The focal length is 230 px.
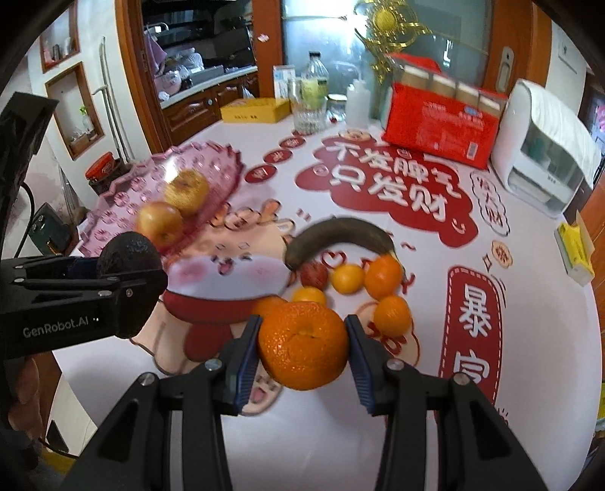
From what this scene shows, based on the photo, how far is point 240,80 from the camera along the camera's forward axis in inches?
55.02

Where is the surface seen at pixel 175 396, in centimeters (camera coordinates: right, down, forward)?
(-4.3, 4.6, 5.9)

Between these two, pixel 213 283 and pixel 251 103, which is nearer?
pixel 213 283

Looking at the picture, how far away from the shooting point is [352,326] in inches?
4.05

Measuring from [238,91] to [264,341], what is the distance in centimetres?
200.3

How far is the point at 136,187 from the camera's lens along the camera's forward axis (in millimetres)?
323

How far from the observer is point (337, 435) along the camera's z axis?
0.16 metres

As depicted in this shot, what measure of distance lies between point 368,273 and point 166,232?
24.3 cm

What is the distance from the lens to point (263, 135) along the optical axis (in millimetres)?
493

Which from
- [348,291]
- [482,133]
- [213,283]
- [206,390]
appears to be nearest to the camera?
[206,390]

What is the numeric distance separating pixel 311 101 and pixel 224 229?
0.45 meters

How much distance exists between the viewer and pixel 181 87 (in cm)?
101.1

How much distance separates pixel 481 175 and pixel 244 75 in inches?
74.41

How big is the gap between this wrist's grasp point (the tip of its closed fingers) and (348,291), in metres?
0.11

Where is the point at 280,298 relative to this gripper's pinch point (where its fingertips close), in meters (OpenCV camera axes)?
(-0.024, 0.003, 0.102)

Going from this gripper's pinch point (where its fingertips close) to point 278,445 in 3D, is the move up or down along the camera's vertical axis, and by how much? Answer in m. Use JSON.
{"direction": "down", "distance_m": 0.129}

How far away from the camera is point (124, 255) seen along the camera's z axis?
12.3cm

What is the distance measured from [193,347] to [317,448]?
15.9 centimetres

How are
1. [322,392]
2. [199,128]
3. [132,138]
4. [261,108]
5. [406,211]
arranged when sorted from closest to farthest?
[322,392] → [406,211] → [261,108] → [132,138] → [199,128]

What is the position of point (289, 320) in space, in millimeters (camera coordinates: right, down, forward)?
(-6, 26, 97)

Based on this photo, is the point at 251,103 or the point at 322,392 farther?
the point at 251,103

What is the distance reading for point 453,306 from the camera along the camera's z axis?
23.2 centimetres

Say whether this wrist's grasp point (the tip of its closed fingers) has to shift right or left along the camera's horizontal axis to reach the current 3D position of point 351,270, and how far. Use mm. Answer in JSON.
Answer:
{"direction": "right", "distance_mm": 48}

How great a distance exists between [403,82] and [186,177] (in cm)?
45.3

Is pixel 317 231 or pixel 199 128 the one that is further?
pixel 199 128

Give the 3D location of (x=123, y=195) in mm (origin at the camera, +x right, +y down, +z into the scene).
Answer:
(-318, -114, 307)

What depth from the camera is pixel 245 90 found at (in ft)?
4.91
